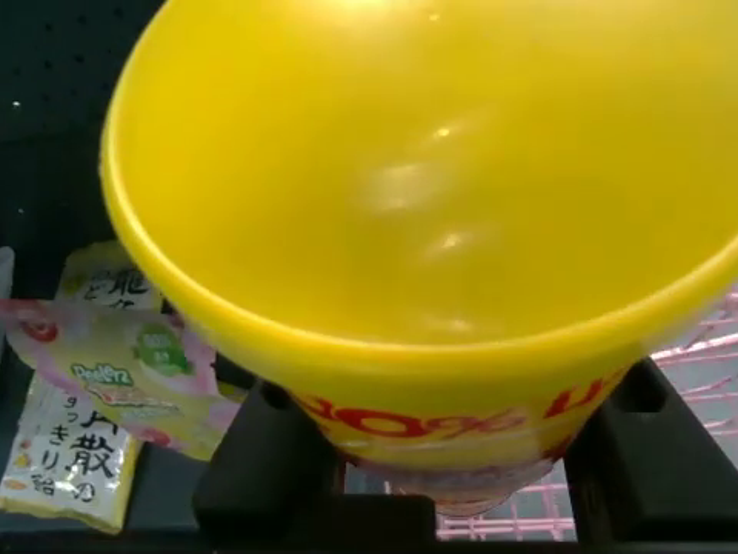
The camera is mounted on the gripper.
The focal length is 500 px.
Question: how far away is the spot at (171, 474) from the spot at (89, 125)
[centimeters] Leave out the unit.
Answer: 29.4

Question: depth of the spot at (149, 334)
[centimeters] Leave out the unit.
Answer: 28.9

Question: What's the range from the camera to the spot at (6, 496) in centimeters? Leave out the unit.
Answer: 46.0

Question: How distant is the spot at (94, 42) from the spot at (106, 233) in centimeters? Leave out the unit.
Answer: 25.6

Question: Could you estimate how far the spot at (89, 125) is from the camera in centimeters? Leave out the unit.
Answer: 39.8

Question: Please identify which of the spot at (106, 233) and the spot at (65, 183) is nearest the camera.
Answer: spot at (65, 183)

